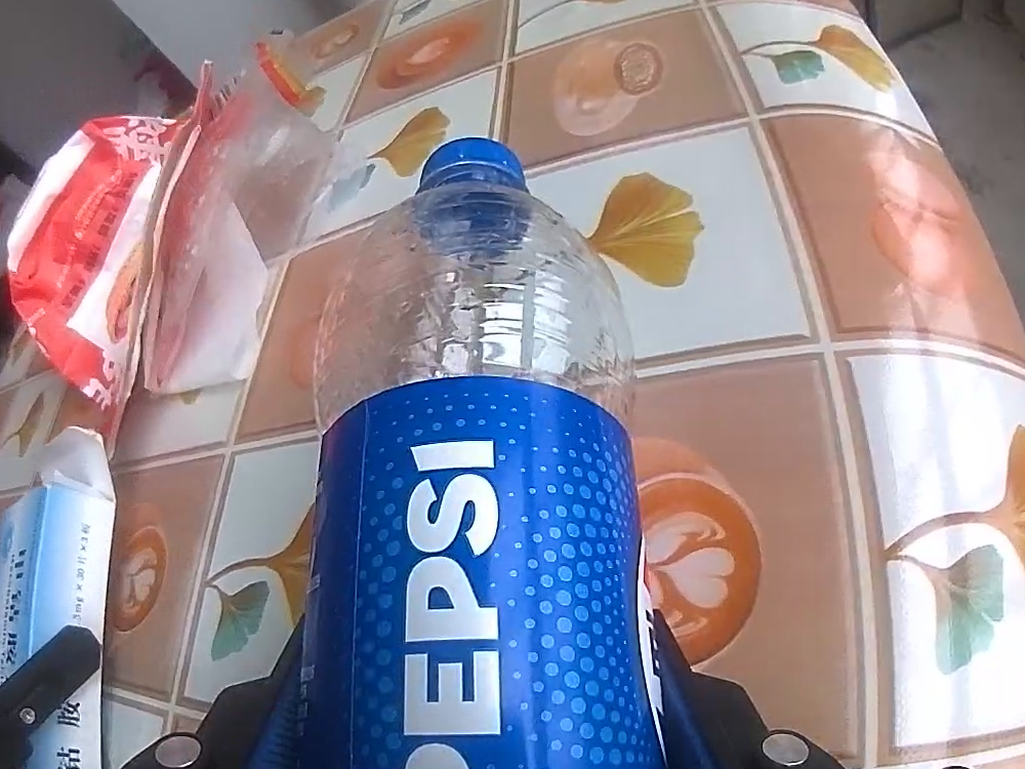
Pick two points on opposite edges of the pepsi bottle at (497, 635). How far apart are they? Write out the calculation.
Real size: about 5.0 cm
Opposite edges: (304, 635), (647, 635)
Apparent size = 647 - 304 = 343 px
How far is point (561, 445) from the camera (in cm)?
9.3
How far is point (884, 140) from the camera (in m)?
0.154
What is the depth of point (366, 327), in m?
0.106
